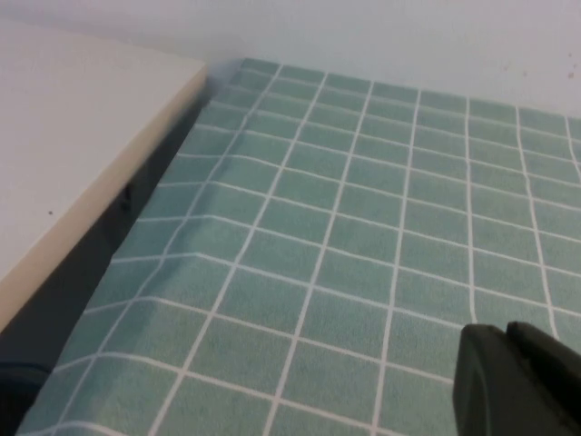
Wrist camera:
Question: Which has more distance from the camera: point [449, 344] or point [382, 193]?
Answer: point [382, 193]

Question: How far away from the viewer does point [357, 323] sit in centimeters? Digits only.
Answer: 31.4

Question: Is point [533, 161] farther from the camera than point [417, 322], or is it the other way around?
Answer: point [533, 161]

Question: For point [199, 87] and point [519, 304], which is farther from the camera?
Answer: point [199, 87]

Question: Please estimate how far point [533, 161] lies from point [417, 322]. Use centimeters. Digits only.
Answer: 24.2

